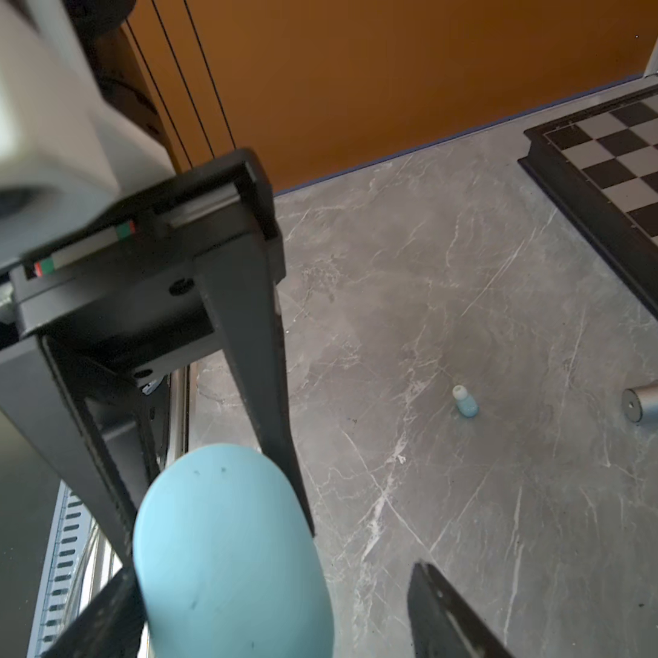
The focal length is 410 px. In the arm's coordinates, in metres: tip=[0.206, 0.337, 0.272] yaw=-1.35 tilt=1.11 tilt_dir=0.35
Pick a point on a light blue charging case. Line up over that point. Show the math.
Light blue charging case: pixel (230, 584)
Where the gripper would land: (272, 583)
Offset right in the picture: about -0.006 m
Offset up in the picture: about -0.001 m
Picture right, in the arm's axes = (cos(yaw), sin(yaw)) = (cos(-1.35), sin(-1.35)) = (0.219, -0.976)
Picture up, in the arm's axes = (-sin(yaw), cos(yaw)) = (0.976, 0.219)
Move = offset right * picture right + offset up * picture up = -0.006 * (0.219, -0.976) + (-0.001) * (0.976, 0.219) = (-0.002, 0.006) m
New position = tip + move = (0.206, 0.337) + (-0.002, 0.006) = (0.204, 0.343) m
Length of the move = sqrt((-0.002)^2 + 0.006^2) = 0.006 m
Lined up to begin with (within 0.02 m)? 0.006 < 0.02, so yes
